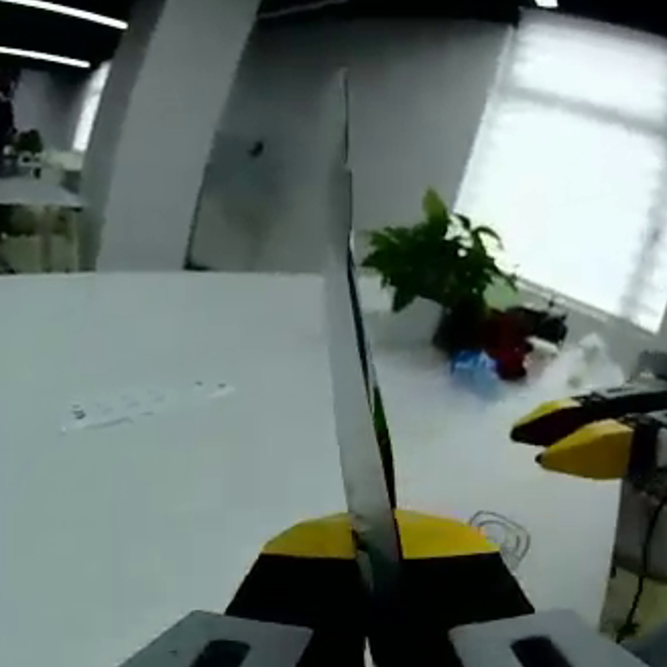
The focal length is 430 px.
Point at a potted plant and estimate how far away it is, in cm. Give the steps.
Location: (438, 259)
Endpoints: (392, 225), (489, 309)
Size in the image = √((489 - 392)² + (309 - 225)²) = 128 px
Physical size ≈ 32.7 cm
Depth = focal length × physical size / size in the image = 430 × 32.7 / 128 = 109.9 cm
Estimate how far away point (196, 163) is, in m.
2.542
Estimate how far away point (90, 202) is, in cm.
221.8
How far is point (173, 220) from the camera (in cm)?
261.1
